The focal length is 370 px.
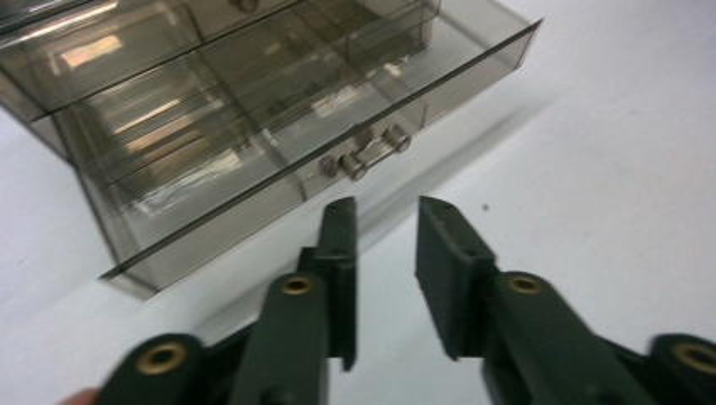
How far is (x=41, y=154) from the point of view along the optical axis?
0.246 meters

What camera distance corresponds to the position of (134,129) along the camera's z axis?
0.588ft

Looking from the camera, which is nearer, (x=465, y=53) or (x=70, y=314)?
(x=70, y=314)

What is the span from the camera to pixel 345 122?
9.50 inches

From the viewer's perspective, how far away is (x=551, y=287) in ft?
0.231

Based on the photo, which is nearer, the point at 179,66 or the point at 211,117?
the point at 179,66

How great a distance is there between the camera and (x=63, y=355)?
0.560 ft

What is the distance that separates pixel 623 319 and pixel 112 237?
0.217 m

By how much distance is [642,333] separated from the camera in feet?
0.523

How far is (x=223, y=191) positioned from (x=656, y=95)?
283 mm

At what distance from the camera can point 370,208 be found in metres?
0.205

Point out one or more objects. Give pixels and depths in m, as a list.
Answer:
- small drawer handle [363,154]: 0.165 m

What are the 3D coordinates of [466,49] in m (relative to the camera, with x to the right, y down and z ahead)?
(0.082, -0.116, 0.277)

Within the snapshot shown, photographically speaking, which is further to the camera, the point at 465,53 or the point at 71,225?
the point at 465,53

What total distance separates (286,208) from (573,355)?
0.436ft

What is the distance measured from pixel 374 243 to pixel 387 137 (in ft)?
0.188

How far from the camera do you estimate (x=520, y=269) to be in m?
0.180

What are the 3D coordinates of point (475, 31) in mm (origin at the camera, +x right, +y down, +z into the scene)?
(72, -105, 222)
